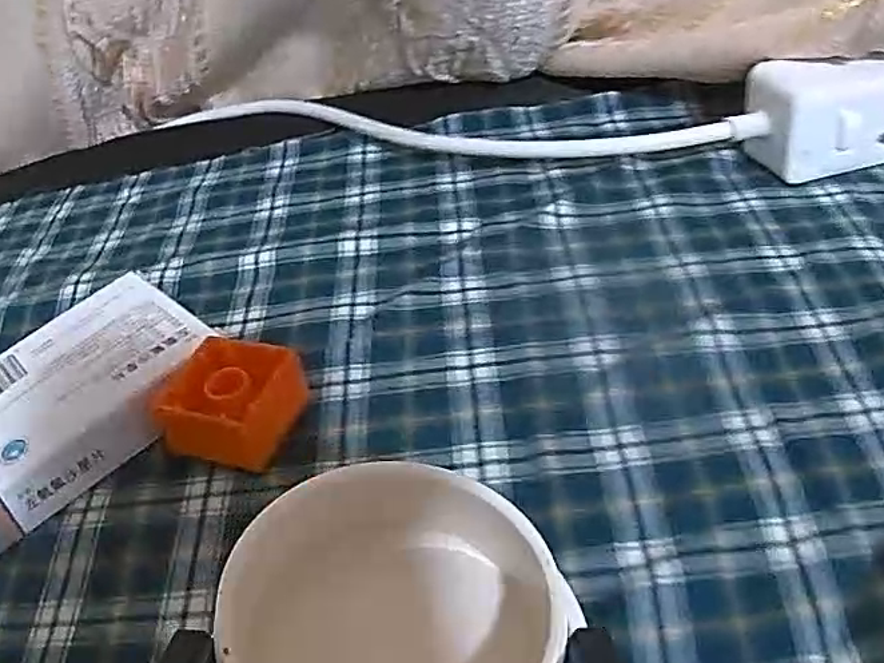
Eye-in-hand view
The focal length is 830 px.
### Which is wider in real life, the small white round dish at pixel (387, 631) or the orange plastic brick at pixel (230, 404)?
A) the orange plastic brick B) the small white round dish
B) the small white round dish

### Which horizontal direction does the white-and-blue medicine carton at pixel (47, 431) take toward the small white round dish at pixel (387, 631) in this image, right or left?
A) left B) right
B) right

### which direction does the orange plastic brick at pixel (230, 404) need to be dragged to reach the white-and-blue medicine carton at pixel (47, 431), right or left?
A) left B) right
A) left

### Would a robot that picked up the orange plastic brick at pixel (230, 404) and carried it to the small white round dish at pixel (387, 631) need to move it farther from the camera or closer to the camera?
A) closer B) farther
A) closer

### Considering only the vertical axis of the image, is the small white round dish at pixel (387, 631) down or up from the white-and-blue medicine carton at pixel (47, 431)?
A) up B) down
B) down

### Vertical direction only, in the image: which way is the orange plastic brick at pixel (230, 404) from the small white round dish at pixel (387, 631), up or down?
A) down B) up
B) up

### Which way, closer to the camera or farther from it, must the small white round dish at pixel (387, 631) be carried to arrive at the white-and-blue medicine carton at pixel (47, 431)?
A) closer B) farther
B) farther

